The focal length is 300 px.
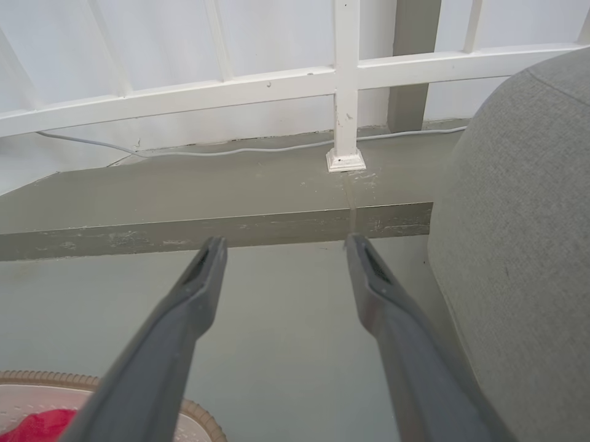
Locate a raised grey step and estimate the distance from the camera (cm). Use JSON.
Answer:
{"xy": [177, 203], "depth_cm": 57.6}

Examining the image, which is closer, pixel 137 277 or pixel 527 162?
pixel 527 162

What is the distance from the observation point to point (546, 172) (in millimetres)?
190

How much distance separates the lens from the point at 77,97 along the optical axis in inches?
29.10

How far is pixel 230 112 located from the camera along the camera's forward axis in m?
0.795

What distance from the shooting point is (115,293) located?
0.509 meters

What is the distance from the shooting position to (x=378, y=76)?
1.660ft

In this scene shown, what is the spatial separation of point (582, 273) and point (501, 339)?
0.286 ft

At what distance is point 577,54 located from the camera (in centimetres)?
22.3

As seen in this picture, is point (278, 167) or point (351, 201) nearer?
point (351, 201)

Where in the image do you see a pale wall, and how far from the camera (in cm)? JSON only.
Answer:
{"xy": [67, 49], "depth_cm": 67.7}

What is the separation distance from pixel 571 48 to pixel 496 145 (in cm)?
43.1

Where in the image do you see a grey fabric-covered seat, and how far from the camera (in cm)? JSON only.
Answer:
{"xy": [558, 245], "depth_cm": 17.4}

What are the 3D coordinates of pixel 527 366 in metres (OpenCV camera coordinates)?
(0.147, 0.092, 0.194)

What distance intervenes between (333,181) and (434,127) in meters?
0.328

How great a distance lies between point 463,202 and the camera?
28.4 centimetres

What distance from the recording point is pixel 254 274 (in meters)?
0.515

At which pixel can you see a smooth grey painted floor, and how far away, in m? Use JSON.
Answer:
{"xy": [275, 344], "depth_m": 0.415}

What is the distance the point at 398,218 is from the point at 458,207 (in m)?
0.233

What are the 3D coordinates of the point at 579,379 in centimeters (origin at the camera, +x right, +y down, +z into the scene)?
(14.5, 8.1, 15.5)

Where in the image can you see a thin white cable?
[251, 149]

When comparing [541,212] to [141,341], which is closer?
[141,341]
